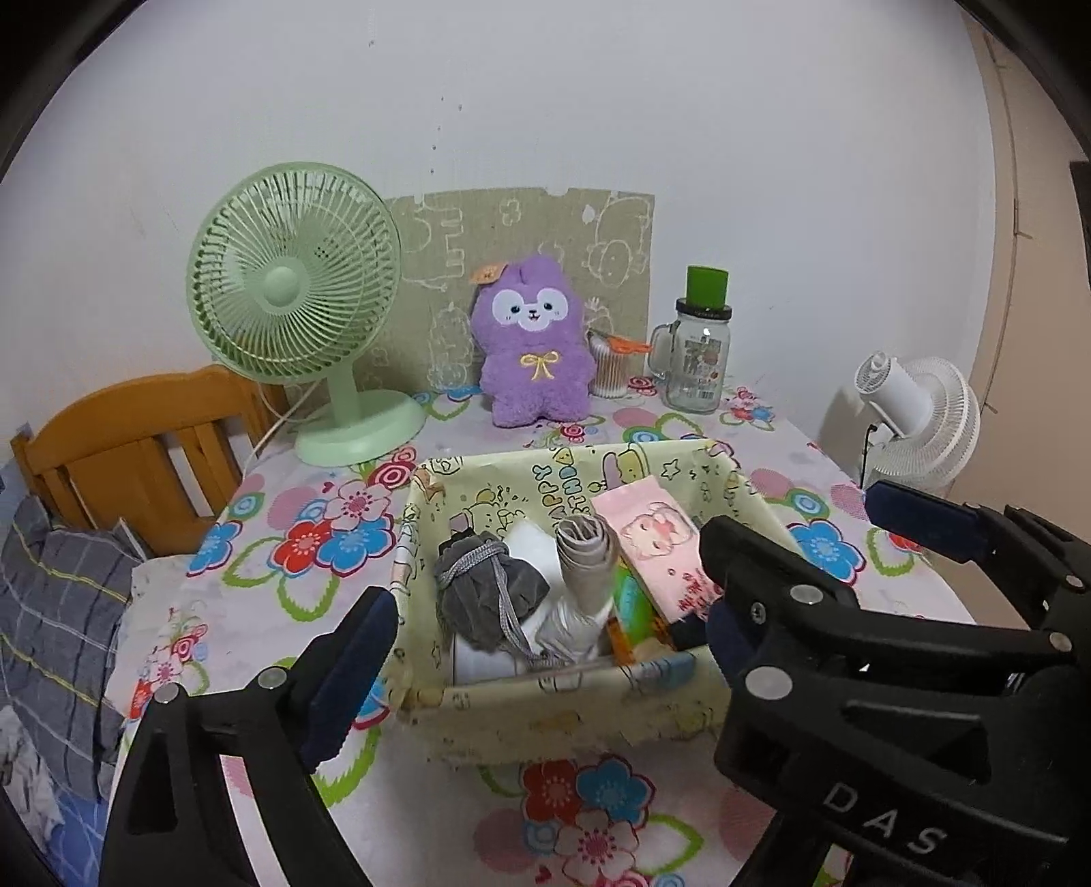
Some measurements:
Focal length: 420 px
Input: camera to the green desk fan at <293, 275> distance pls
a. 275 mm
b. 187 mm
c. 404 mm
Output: a. 275 mm
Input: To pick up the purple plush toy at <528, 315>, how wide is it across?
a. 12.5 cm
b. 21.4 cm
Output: a. 12.5 cm
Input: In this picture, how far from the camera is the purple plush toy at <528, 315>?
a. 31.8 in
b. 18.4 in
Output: b. 18.4 in
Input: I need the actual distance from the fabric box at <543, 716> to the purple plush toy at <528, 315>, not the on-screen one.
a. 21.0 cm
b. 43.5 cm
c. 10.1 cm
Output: b. 43.5 cm
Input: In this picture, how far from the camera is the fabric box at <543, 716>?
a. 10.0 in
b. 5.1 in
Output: b. 5.1 in
